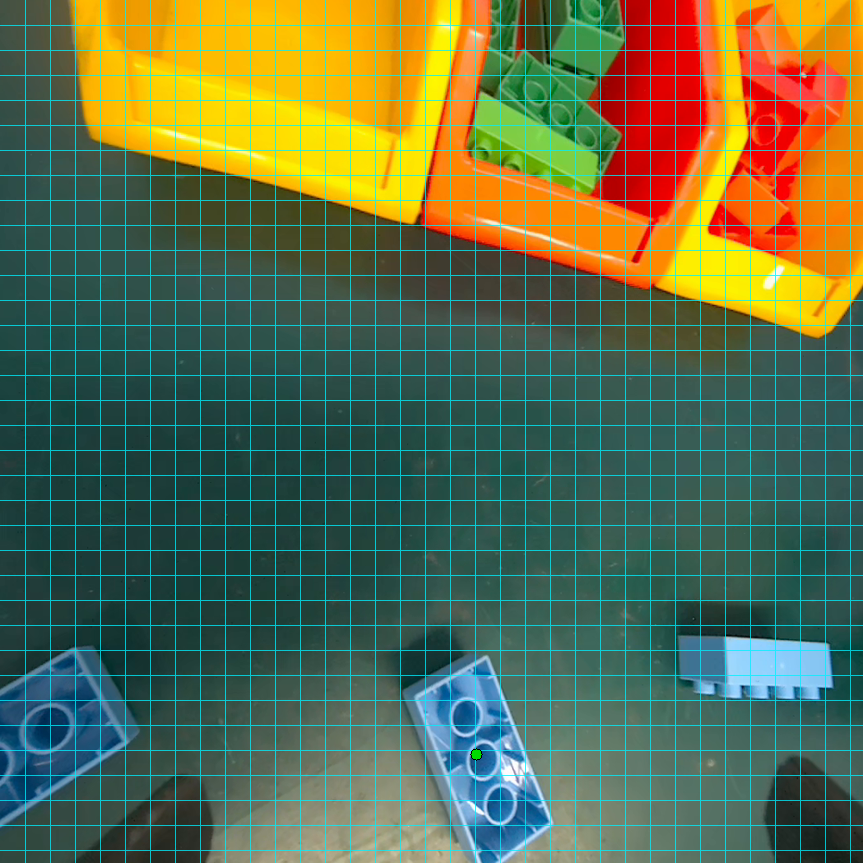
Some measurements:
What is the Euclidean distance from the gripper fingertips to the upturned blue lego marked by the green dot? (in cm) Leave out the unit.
12.3
